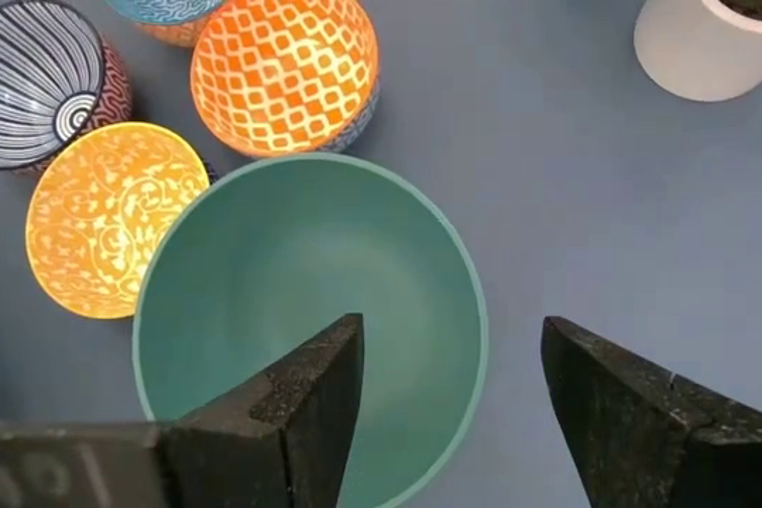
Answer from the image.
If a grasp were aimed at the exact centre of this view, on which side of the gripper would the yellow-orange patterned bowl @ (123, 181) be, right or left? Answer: left
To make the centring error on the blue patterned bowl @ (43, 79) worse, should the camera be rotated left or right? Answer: right
